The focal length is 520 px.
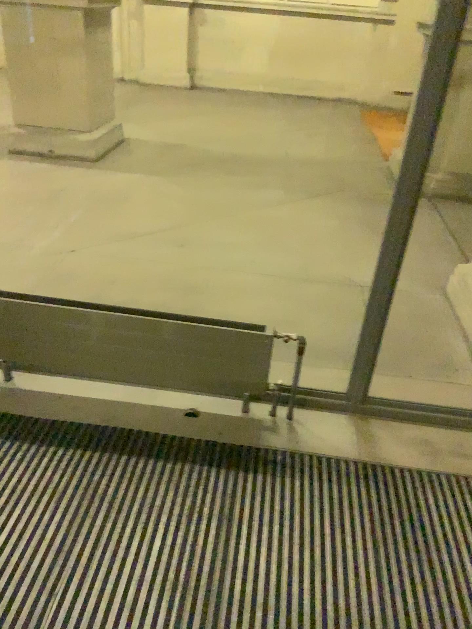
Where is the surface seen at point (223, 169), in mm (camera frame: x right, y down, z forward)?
(-104, -1273, 4797)

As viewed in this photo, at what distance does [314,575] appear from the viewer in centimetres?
151

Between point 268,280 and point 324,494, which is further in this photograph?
point 268,280

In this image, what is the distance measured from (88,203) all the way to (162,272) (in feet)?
4.00

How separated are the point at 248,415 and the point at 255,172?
10.5 ft

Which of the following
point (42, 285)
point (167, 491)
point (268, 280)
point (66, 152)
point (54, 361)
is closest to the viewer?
point (167, 491)

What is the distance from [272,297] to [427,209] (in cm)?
209

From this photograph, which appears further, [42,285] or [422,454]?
[42,285]

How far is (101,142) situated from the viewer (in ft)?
15.8

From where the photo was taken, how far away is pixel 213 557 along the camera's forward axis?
5.02 ft

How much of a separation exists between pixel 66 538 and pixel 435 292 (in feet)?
7.79

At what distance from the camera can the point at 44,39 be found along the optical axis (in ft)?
14.3

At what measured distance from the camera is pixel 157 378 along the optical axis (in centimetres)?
204

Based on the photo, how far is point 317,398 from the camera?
2109mm

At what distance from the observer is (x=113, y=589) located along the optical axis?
143cm

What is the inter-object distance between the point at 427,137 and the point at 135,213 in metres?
2.60

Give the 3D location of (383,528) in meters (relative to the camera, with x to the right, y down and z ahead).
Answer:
(0.47, 0.70, 1.66)

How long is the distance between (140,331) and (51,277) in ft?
4.07

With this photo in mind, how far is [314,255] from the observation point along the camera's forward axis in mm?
3396

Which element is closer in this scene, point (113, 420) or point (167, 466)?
point (167, 466)

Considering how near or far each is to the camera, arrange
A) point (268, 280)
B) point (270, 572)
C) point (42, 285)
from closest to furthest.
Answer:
point (270, 572)
point (42, 285)
point (268, 280)

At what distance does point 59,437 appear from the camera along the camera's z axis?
6.19 ft

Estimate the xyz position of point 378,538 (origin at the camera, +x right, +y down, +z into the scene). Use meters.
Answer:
(0.45, 0.72, 1.62)
